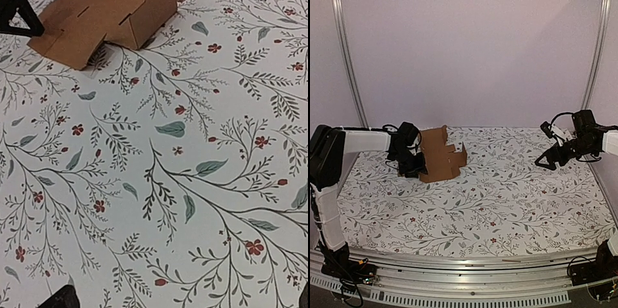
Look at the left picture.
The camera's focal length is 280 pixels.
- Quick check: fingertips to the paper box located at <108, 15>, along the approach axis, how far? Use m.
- 0.397 m.
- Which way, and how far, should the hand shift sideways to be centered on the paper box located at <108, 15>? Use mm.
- 126 mm left.
